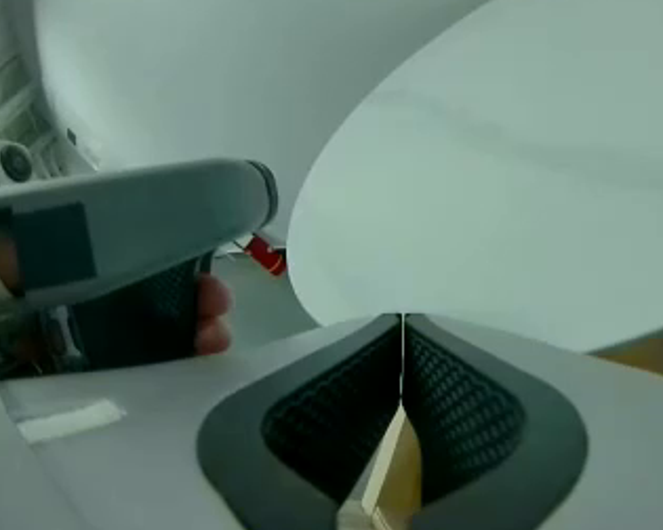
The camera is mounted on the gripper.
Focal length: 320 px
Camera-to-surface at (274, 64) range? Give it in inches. From the viewpoint of this photo, the surface at (274, 64) is 30.0in away.
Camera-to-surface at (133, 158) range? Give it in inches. From the viewpoint of this photo, the surface at (133, 158) is 82.1in away.
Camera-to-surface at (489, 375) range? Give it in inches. From the viewpoint of this photo, the surface at (489, 375) is 2.9in away.
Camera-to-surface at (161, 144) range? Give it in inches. From the viewpoint of this photo, the surface at (161, 144) is 63.4in away.
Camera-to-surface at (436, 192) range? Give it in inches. From the viewpoint of this photo, the surface at (436, 192) is 8.4in away.
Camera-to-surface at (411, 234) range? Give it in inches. From the viewpoint of this photo, the surface at (411, 234) is 8.3in away.
